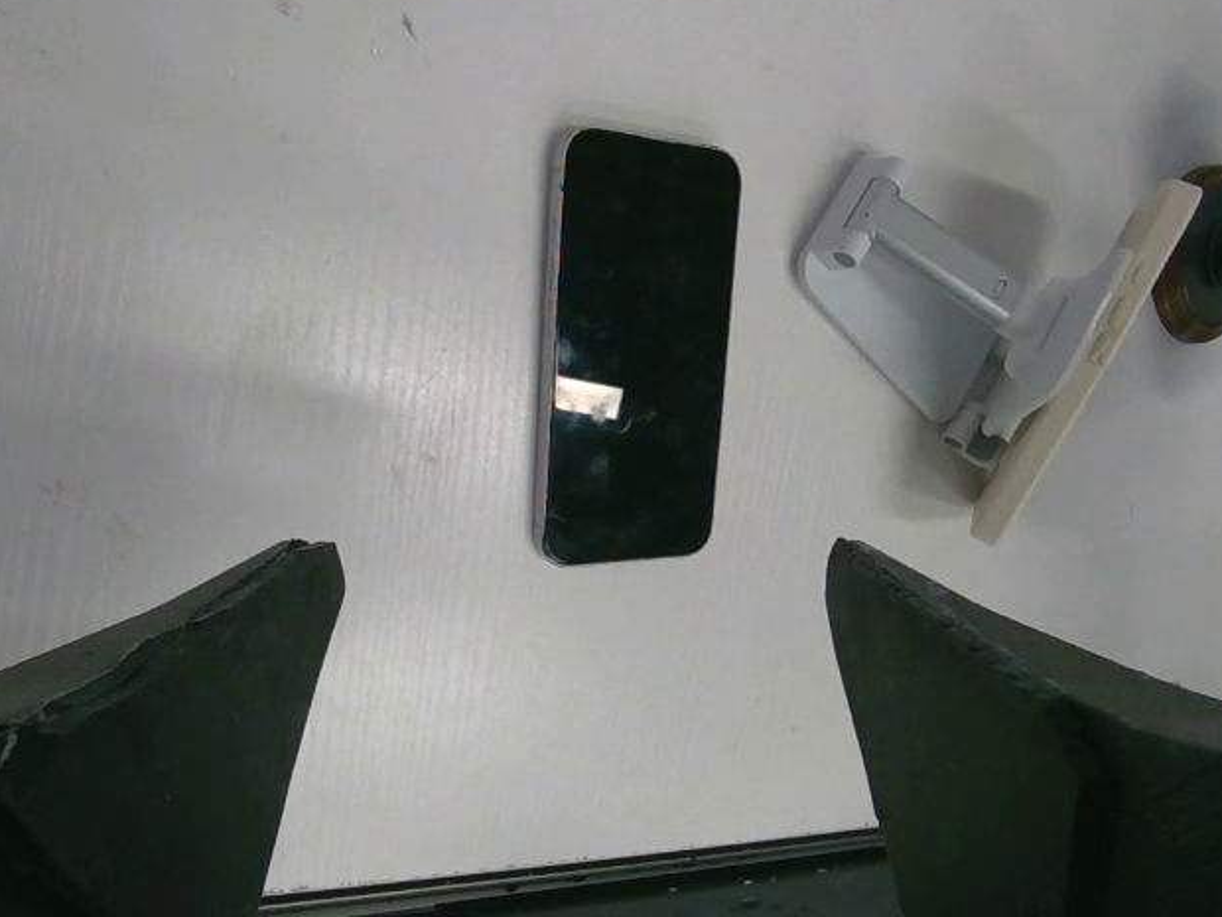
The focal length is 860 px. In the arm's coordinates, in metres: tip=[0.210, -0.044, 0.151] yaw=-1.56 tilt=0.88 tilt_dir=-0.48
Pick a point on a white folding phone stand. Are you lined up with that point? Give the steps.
White folding phone stand: pixel (1000, 326)
Spot straight below the gripper: (372, 461)
Offset right in the image ≈ 0.246 m
Offset up in the image ≈ 0.044 m
Image right, in the arm's axes = (cos(yaw), sin(yaw)) = (cos(-1.56), sin(-1.56)) = (0.011, -1.000)
Image up, in the arm's axes = (-sin(yaw), cos(yaw)) = (1.000, 0.011)
Move = offset right × image right + offset up × image up = 0.246 × (0.011, -1.000) + 0.044 × (1.000, 0.011) = (0.047, -0.246) m
Target = tip + move = (0.210, -0.044) + (0.047, -0.246) = (0.257, -0.290) m
Length of the move = √(0.047² + (-0.246)²) = 0.250 m
Lined up (within 0.02 m)? 0.250 ≥ 0.02, so no
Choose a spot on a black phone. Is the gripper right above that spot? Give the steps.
Black phone: pixel (635, 346)
Spot straight below the gripper: (372, 461)
Offset right in the image ≈ 0.088 m
Offset up in the image ≈ 0.036 m
Image right, in the arm's axes = (cos(yaw), sin(yaw)) = (cos(-1.56), sin(-1.56)) = (0.011, -1.000)
Image up, in the arm's axes = (-sin(yaw), cos(yaw)) = (1.000, 0.011)
Move = offset right × image right + offset up × image up = 0.088 × (0.011, -1.000) + 0.036 × (1.000, 0.011) = (0.037, -0.088) m
Target = tip + move = (0.210, -0.044) + (0.037, -0.088) = (0.247, -0.132) m
Length of the move = √(0.037² + (-0.088)²) = 0.095 m
Lined up (within 0.02 m)? 0.095 ≥ 0.02, so no
